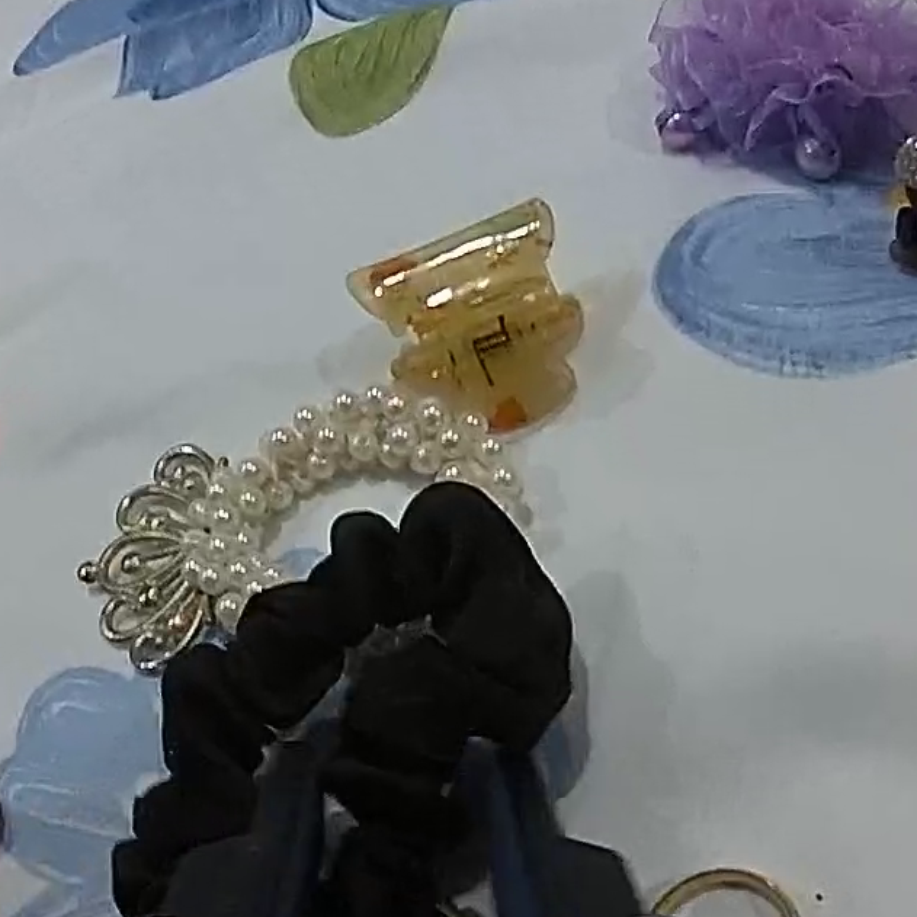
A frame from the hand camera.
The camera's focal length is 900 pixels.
If the purple flower clip near (808,70) started tipping sideways toward the black scrunchie, which side of the purple flower clip near (808,70), left or right as the camera sees it, would need a brace?

left

Rotate this image 180 degrees: would the purple flower clip near (808,70) then appear lower than the amber clip near (477,305)?

yes

To have a horizontal scan of the image reach the purple flower clip near (808,70) before the black scrunchie, should it begin at the left or right edge?

right

